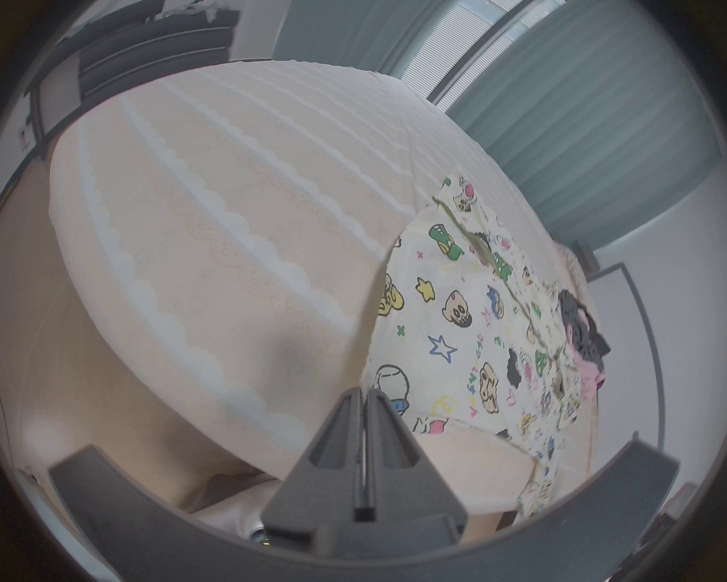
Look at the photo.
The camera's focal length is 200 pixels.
Depth comparison of the spot at [442, 285] and the spot at [311, 303]: the farther is the spot at [442, 285].
From the spot at [298, 374] to the spot at [334, 257] it is 8.8 cm.
The camera sees the spot at [334, 257] at a depth of 15.1 cm.
The spot at [360, 224] lies at roughly 17.7 cm from the camera.
From the viewpoint of this photo, the spot at [270, 208] is 13.9 cm away.
As far as I can tell, the spot at [298, 374] is 10.9 cm from the camera.
